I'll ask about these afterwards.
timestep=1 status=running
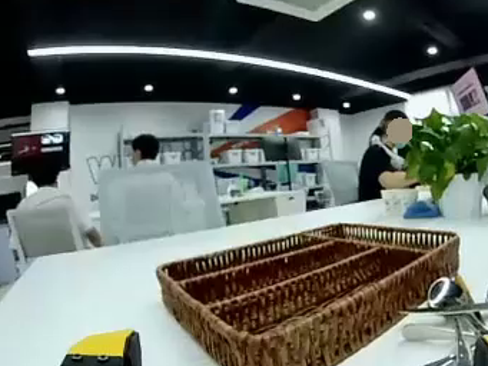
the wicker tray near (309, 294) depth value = 29cm
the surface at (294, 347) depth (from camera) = 18cm
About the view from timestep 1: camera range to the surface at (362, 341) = 21cm
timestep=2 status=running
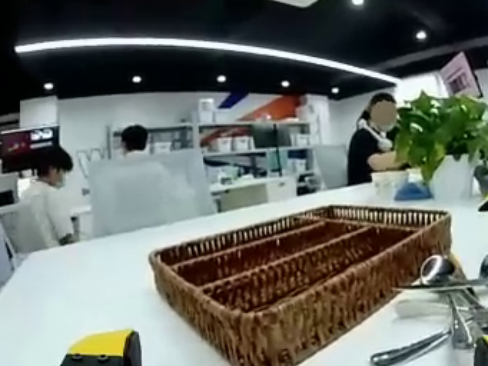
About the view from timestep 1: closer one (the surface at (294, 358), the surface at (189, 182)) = the surface at (294, 358)
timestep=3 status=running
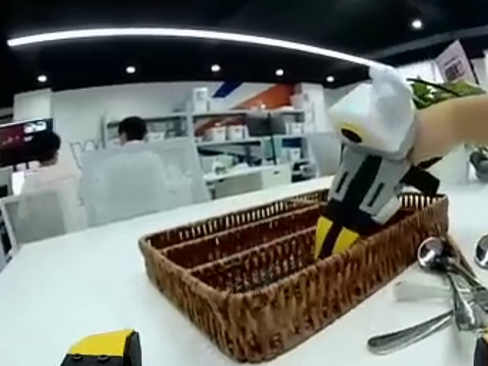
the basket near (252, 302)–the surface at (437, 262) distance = 20cm
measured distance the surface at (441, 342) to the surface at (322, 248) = 15cm
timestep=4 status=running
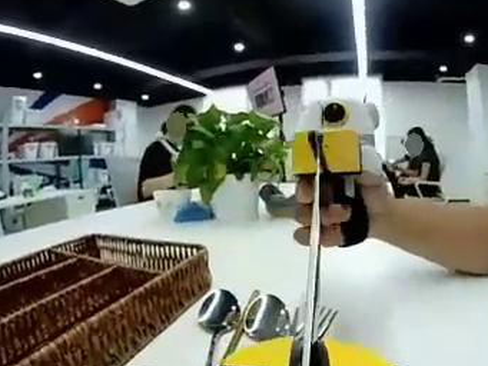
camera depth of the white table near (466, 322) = 20cm
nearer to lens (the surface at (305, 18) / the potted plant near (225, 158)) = the potted plant near (225, 158)
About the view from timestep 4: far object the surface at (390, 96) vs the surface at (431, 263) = the surface at (390, 96)
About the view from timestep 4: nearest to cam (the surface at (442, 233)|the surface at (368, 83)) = the surface at (442, 233)
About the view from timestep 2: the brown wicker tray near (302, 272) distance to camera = 30cm
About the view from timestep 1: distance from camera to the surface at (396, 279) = 24cm
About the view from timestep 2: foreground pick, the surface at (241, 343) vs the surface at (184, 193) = the surface at (241, 343)
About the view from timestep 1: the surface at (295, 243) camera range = 46cm
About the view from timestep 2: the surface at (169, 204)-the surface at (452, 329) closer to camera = the surface at (452, 329)
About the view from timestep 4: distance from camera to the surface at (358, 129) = 26cm
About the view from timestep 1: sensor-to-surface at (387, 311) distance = 23cm
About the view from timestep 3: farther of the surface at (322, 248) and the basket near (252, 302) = the surface at (322, 248)
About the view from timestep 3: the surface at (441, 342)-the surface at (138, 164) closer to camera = the surface at (441, 342)
